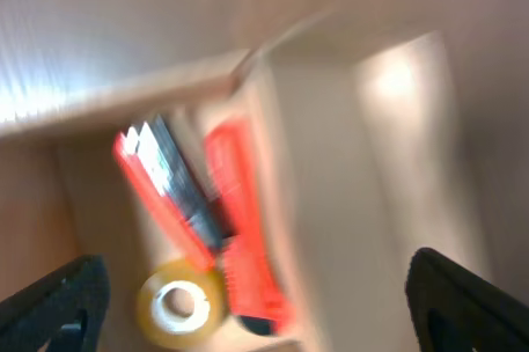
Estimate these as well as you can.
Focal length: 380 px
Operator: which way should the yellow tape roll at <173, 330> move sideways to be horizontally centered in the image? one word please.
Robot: Right.
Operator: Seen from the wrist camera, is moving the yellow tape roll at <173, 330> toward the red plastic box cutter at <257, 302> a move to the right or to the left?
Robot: Right.
